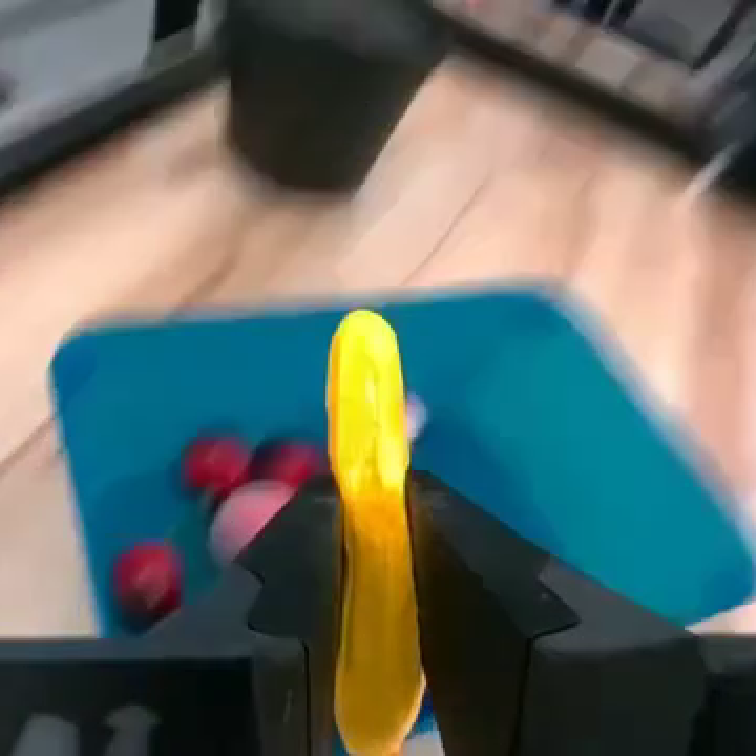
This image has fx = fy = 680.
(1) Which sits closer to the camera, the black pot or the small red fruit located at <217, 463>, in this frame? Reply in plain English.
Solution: Looking at the black pot and the small red fruit located at <217, 463>, the camera sits closer to the small red fruit.
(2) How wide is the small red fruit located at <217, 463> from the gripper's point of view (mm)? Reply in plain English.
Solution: The real width of the small red fruit located at <217, 463> is roughly 23 millimetres.
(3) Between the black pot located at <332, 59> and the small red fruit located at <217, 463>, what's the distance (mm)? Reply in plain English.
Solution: The Euclidean distance from the black pot located at <332, 59> to the small red fruit located at <217, 463> measures 189 millimetres.
